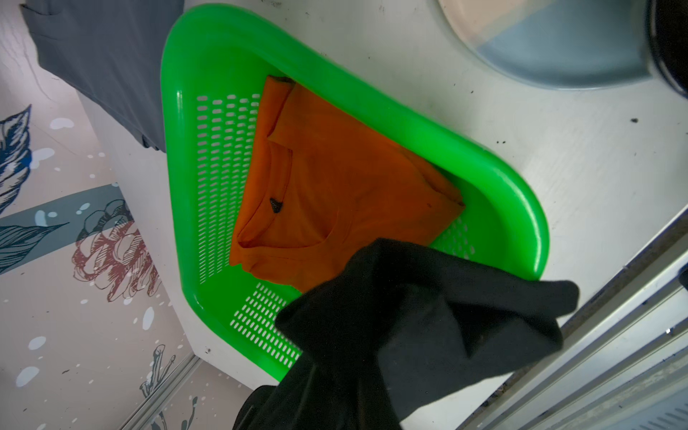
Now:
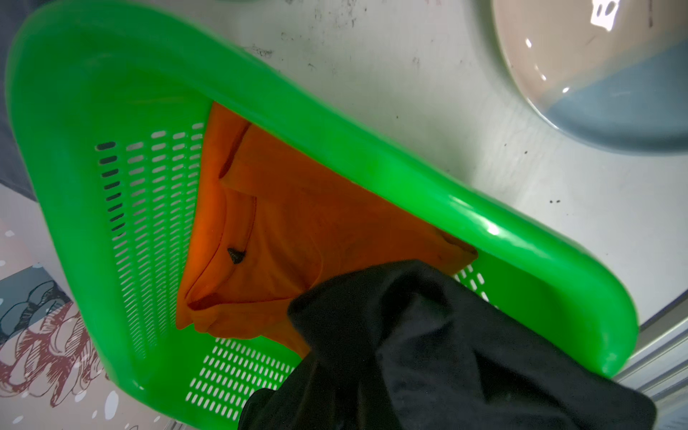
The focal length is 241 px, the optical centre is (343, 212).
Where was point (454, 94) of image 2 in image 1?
[412, 37]
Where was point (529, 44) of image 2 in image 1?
out of view
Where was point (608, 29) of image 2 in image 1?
out of view
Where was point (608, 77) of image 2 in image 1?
[528, 18]
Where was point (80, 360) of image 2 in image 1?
[131, 271]
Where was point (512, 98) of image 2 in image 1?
[457, 41]
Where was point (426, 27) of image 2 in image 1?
out of view
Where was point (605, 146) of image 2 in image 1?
[530, 81]
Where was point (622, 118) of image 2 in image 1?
[545, 57]
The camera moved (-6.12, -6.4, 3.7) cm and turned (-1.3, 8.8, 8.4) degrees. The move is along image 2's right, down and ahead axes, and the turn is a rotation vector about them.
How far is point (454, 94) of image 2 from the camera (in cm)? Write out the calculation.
In image 1: (412, 37)
Lens distortion: small, but non-square pixels can throw off triangulation
Depth ≈ 14.3 cm
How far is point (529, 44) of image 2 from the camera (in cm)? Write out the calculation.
In image 1: out of view, so can't triangulate
Depth ≈ 11.8 cm
